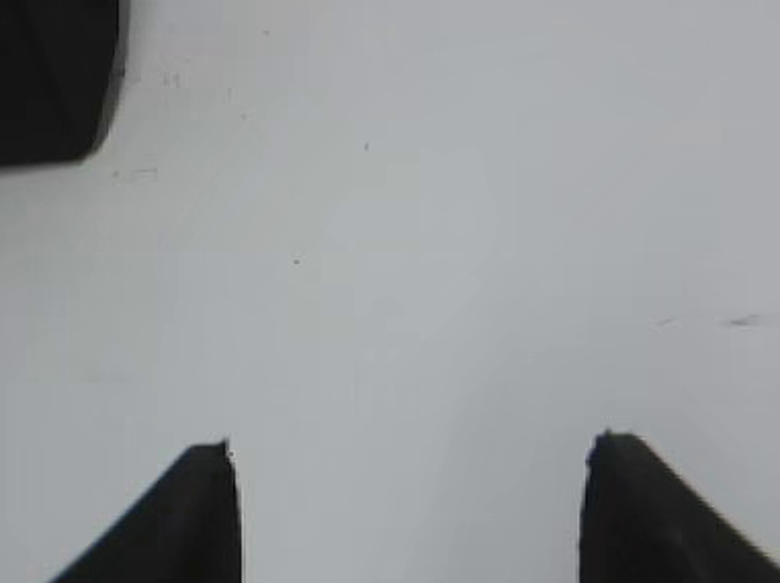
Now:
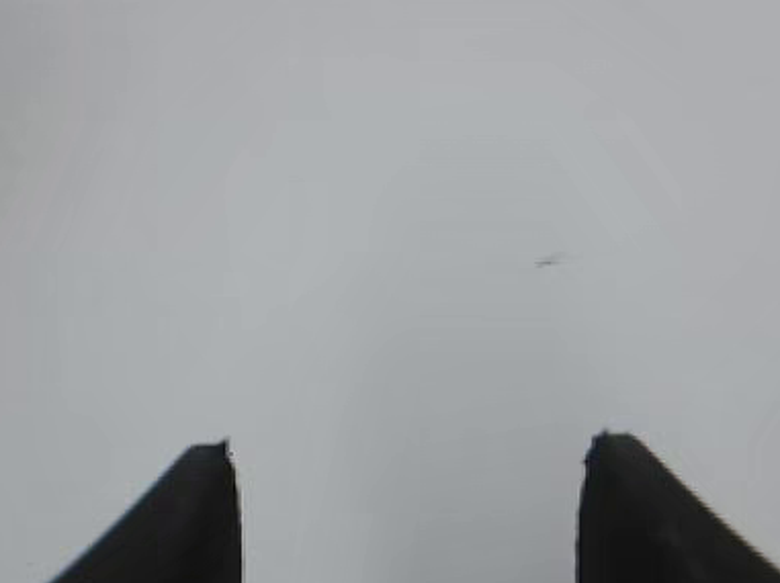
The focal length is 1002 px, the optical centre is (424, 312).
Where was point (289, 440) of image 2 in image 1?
[446, 441]
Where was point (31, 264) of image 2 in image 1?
[237, 219]
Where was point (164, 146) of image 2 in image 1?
[381, 129]
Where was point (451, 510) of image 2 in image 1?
hidden
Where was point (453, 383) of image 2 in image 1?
[620, 421]
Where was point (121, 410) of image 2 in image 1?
[293, 375]
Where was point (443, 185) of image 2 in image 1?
[647, 220]
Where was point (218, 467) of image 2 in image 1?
on the gripper
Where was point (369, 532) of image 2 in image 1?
[508, 551]
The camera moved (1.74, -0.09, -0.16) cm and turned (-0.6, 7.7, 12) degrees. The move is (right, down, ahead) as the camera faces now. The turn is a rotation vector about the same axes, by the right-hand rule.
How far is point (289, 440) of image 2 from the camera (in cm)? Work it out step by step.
In image 1: (446, 441)
Lens distortion: small
Without the rotation = (446, 441) rotated by (0.6, -7.7, -12) degrees = (337, 438)
Shift in x = 337 - 289 = 48 px
Pixels from centre = 337 - 424 = -87 px
Depth = (focal length * move right - pixels from centre * move ahead) / shift = (1002 * 1.74 - (-87) * (-0.16)) / 48 = (1743.48 - 13.92) / 48 = 1729.56 / 48 = 36.0 cm
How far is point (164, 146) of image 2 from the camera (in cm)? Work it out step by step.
In image 1: (381, 129)
Lens distortion: small
Without the rotation = (381, 129) rotated by (0.6, -7.7, -12) degrees = (206, 142)
Shift in x = 206 - 164 = 42 px
Pixels from centre = 206 - 424 = -218 px
Depth = (focal length * move right - pixels from centre * move ahead) / shift = (1002 * 1.74 - (-218) * (-0.16)) / 42 = (1743.48 - 34.88) / 42 = 1708.6 / 42 = 40.7 cm
